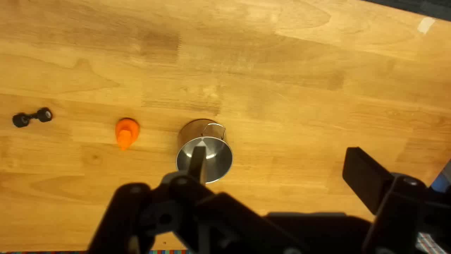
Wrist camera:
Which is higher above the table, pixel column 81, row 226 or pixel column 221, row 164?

pixel column 221, row 164

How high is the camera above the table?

40.9 cm

